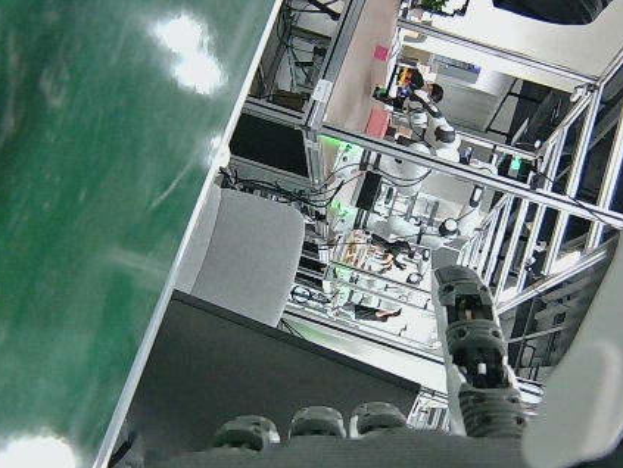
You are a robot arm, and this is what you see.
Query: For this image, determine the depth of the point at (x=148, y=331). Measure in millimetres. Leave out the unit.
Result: 258
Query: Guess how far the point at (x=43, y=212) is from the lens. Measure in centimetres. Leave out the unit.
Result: 15.5
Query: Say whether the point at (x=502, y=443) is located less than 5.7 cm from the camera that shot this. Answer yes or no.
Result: no
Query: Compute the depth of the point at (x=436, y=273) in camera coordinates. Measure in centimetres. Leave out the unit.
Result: 21.7
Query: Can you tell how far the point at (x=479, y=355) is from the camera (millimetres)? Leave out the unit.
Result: 191
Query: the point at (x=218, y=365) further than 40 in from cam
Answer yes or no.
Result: no
